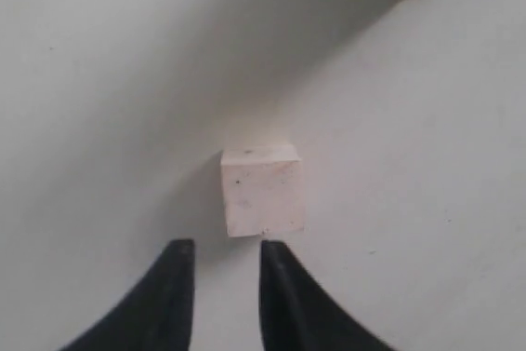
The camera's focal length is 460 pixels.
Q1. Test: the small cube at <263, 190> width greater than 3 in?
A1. no

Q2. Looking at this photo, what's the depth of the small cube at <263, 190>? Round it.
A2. 23 cm

